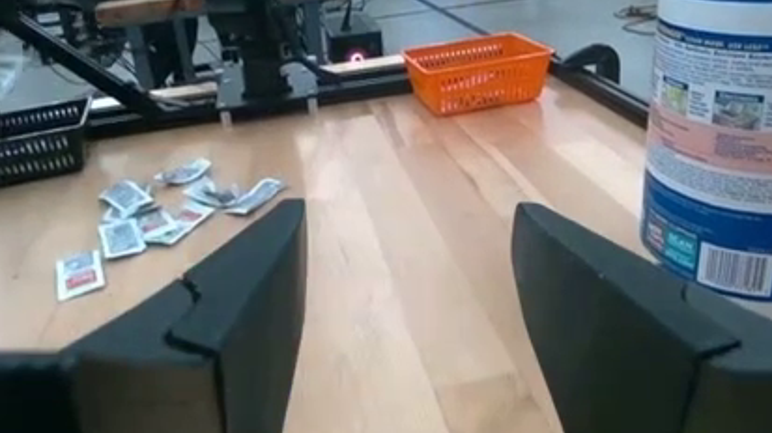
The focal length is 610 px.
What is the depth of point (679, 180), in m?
0.339
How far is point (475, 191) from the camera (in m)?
0.507
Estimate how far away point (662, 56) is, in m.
0.329
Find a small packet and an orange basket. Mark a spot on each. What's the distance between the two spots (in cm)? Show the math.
Small packet: pixel (79, 269), depth ≈ 45.7 cm
Orange basket: pixel (477, 73), depth ≈ 66.5 cm
Difference in the image plane ≈ 38.2 cm
Depth difference = 66.5 - 45.7 = 20.8 cm
Total distance = sqrt(difference in the image plane^2 + depth difference^2) = sqrt(38.2^2 + 20.8^2) = 43.5 cm
